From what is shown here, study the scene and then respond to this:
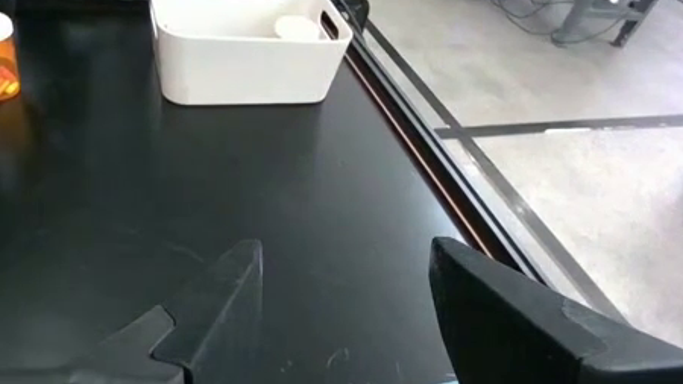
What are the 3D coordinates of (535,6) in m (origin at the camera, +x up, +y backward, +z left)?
(1.309, -3.554, -1.360)

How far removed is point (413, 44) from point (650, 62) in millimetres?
1734

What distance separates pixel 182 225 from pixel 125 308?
0.268 feet

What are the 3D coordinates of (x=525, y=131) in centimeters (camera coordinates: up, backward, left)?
(27.9, -232.1, -84.0)

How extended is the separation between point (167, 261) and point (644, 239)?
2.069 m

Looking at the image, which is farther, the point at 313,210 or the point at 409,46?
the point at 409,46

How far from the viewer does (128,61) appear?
51.0 centimetres

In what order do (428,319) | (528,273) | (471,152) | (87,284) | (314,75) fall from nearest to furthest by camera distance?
(87,284) → (428,319) → (528,273) → (314,75) → (471,152)

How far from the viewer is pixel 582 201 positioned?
80.64 inches

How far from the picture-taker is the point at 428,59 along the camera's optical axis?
102.79 inches

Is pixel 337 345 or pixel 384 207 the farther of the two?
pixel 384 207

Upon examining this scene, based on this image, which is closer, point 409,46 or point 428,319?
point 428,319

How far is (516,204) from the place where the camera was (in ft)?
6.302

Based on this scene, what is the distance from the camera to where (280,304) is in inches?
13.88

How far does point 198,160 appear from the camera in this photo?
1.423 feet

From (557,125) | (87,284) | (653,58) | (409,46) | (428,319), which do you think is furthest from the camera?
(653,58)

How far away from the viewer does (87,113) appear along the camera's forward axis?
43.9cm

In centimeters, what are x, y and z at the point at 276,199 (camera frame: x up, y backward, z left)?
(-0.6, -42.6, 5.6)

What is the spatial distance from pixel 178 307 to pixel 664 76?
3.808m

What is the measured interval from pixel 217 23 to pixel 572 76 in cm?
279.6

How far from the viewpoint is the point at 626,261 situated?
1.844 meters

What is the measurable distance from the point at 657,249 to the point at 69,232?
2.126 meters

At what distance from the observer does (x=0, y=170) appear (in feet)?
1.205
